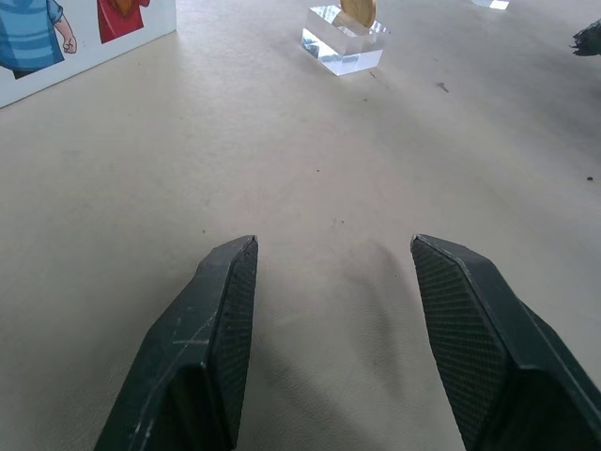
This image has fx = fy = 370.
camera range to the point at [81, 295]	9.1 centimeters
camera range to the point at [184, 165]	12.4 centimeters
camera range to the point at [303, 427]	8.2 centimeters
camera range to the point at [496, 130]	17.9 centimeters
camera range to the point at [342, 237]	12.3 centimeters
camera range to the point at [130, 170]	11.8 centimeters
